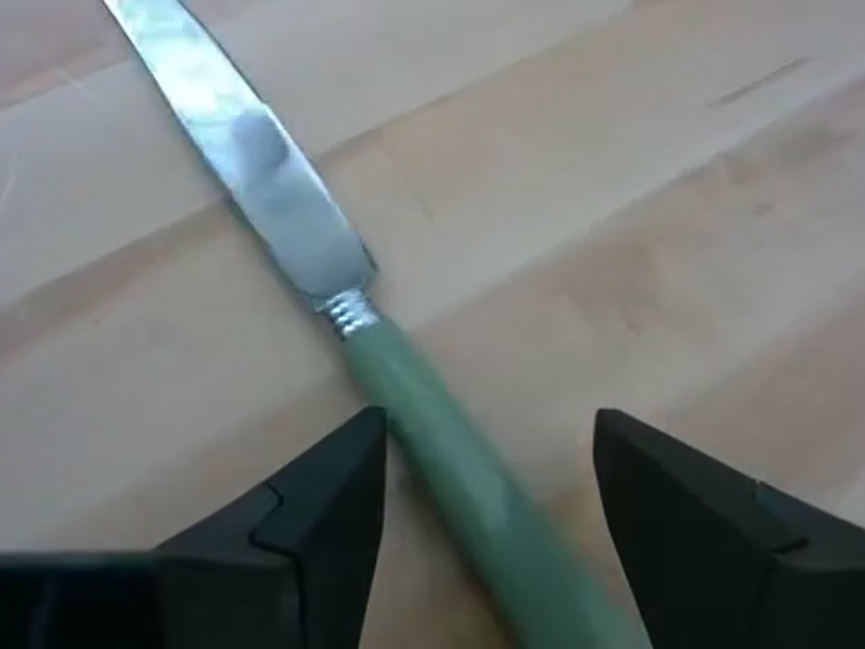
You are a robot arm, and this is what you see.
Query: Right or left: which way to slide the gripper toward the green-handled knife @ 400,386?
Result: left
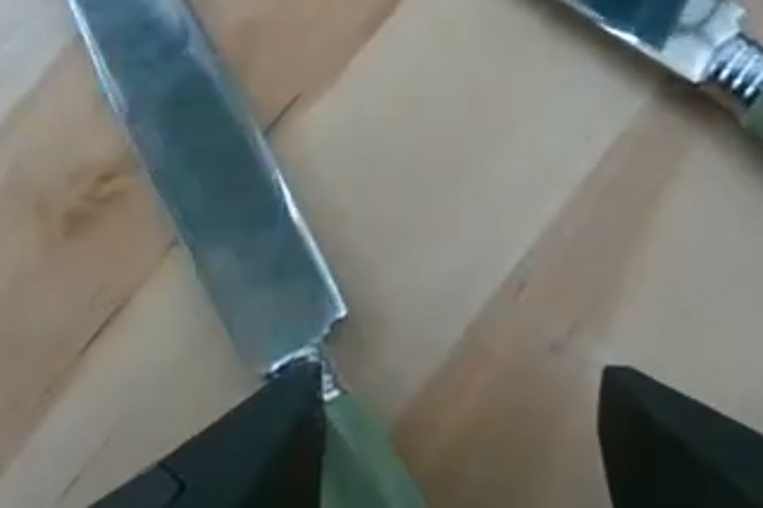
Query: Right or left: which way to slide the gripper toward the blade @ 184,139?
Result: left
